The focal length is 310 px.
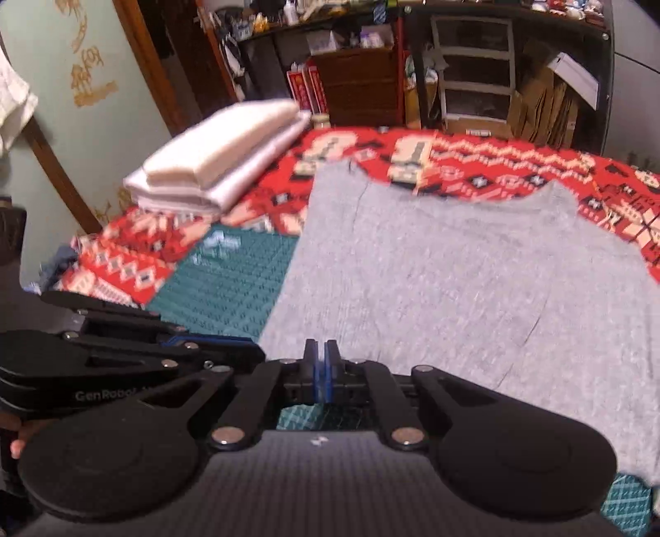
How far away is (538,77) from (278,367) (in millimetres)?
1687

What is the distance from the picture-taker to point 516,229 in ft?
0.707

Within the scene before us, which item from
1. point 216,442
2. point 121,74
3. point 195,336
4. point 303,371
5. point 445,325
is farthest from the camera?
point 121,74

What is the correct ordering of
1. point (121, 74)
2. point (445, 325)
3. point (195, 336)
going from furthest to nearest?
point (121, 74), point (445, 325), point (195, 336)

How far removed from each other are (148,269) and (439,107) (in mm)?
1795

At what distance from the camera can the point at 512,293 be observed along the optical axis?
18.1 centimetres

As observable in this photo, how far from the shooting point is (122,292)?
0.992 ft

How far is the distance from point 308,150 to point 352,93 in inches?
55.43

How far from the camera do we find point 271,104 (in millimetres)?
427

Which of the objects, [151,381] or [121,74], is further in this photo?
[121,74]

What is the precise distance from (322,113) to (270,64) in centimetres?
72.2

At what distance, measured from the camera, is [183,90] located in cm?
235.5

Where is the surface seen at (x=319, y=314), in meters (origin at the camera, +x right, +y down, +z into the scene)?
(0.001, 0.030, 0.215)

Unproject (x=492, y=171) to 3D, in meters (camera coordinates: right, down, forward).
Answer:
(0.202, -0.115, 0.300)

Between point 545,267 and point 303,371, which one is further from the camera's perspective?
point 545,267

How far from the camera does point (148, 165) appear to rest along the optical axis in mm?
375

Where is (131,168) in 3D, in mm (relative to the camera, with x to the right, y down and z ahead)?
(-1017, -560, 1379)

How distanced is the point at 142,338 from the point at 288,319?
104 mm

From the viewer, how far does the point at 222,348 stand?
158 millimetres

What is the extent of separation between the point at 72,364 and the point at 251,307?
0.163 metres

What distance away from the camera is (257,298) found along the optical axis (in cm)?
24.7

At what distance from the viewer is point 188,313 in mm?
253

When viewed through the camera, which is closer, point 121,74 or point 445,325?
point 445,325
